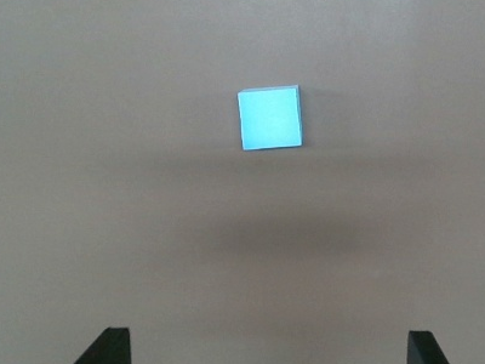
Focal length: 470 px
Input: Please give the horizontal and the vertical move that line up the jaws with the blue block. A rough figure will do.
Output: left 21 mm and up 71 mm
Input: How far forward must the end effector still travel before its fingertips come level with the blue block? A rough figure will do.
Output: 331 mm
